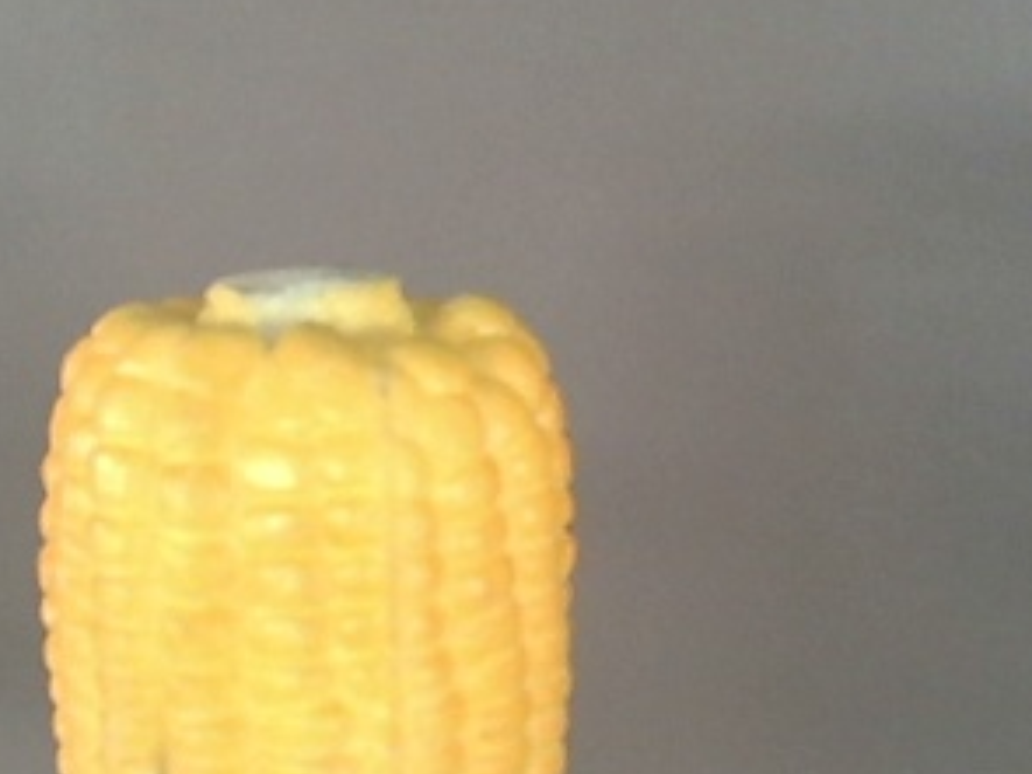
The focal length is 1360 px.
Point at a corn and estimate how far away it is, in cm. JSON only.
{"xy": [309, 548], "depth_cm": 11.1}
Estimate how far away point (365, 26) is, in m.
0.360
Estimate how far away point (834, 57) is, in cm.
35.5
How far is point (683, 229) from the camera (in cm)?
37.3
